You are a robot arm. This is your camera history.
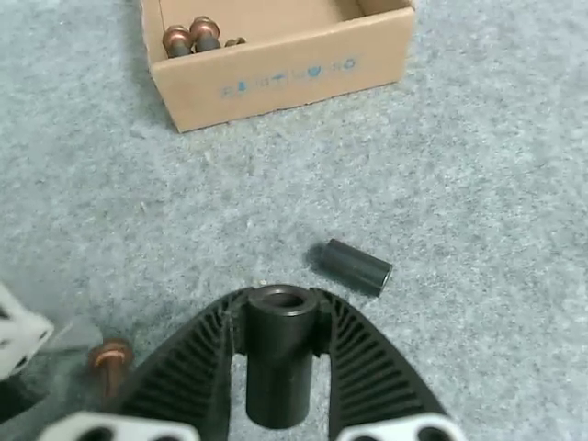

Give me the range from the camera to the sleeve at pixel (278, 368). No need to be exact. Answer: approximately 114 mm
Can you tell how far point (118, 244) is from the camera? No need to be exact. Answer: approximately 227 mm
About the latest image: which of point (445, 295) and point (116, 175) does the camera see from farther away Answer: point (116, 175)
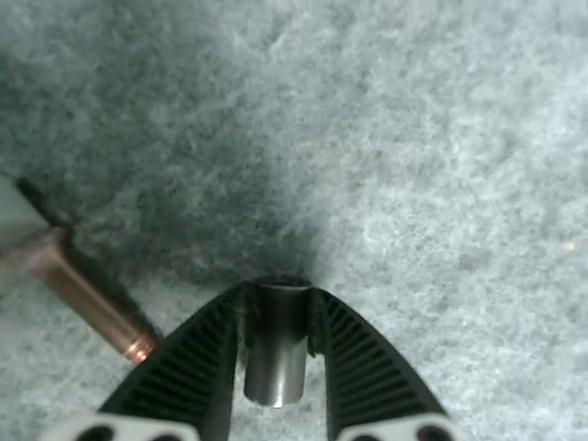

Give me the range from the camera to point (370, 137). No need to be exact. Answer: approximately 120 mm
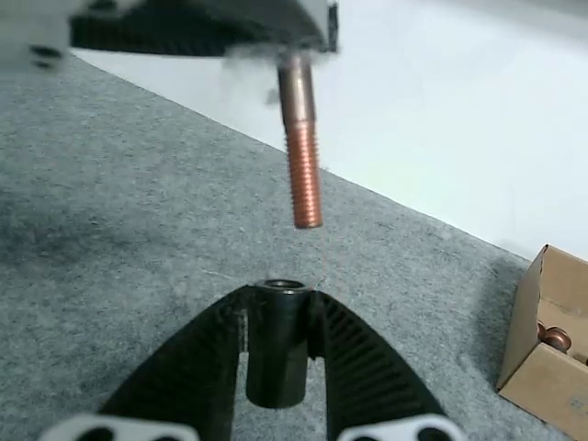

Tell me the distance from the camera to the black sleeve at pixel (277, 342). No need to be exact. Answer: approximately 113 mm
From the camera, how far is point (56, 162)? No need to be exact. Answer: approximately 381 mm
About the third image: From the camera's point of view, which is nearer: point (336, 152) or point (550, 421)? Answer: point (550, 421)
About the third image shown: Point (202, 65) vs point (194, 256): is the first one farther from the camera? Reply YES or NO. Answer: YES
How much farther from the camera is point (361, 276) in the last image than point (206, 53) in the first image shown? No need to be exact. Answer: 126 mm
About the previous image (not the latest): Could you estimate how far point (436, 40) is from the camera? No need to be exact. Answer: approximately 119 mm
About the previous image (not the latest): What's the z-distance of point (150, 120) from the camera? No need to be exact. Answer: approximately 116 mm
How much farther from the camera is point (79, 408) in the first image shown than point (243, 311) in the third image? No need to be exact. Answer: 73 mm
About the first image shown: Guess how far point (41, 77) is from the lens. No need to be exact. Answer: approximately 298 mm
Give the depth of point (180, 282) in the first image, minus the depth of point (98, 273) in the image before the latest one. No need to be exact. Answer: 94 mm
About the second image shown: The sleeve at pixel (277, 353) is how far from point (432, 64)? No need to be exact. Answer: approximately 92 mm
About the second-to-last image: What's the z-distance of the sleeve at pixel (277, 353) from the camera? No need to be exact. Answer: approximately 109 mm
